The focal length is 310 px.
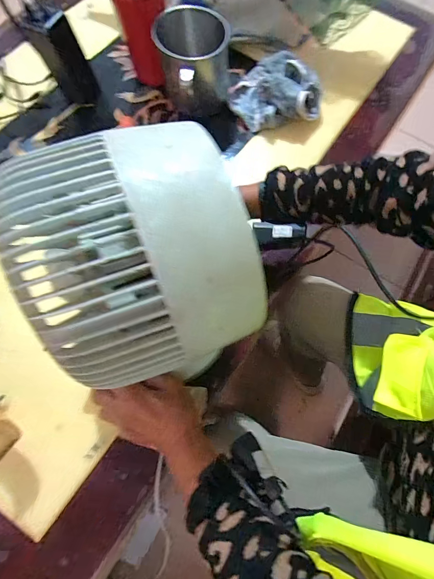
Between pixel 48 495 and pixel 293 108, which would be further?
pixel 293 108

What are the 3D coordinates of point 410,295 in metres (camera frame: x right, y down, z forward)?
(0.531, 0.015, 0.765)

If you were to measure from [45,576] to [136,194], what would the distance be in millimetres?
463

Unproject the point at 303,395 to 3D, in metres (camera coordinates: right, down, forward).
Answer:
(0.260, 0.300, 0.856)

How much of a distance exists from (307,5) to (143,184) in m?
0.655

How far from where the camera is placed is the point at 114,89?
63.6cm

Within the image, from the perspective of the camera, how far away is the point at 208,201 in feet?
0.658

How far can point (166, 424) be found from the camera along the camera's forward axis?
351 millimetres

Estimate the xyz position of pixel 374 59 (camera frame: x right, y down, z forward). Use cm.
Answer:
(35.4, -50.7, 62.8)

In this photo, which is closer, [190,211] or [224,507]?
[190,211]

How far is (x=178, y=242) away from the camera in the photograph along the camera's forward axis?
196mm

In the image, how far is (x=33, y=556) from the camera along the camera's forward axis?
408 millimetres

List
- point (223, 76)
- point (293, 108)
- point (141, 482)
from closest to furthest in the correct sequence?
1. point (141, 482)
2. point (293, 108)
3. point (223, 76)

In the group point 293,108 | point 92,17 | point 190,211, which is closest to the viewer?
point 190,211

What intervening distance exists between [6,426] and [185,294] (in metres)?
0.338

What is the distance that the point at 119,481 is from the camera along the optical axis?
424 mm

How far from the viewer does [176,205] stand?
19.7cm

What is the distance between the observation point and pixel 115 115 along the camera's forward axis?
2.029ft

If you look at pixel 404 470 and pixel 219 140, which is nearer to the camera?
pixel 404 470

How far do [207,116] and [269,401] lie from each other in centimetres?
71.6

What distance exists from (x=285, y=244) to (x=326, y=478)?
1.020 feet

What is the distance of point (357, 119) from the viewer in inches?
22.01

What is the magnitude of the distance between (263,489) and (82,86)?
2.351 ft
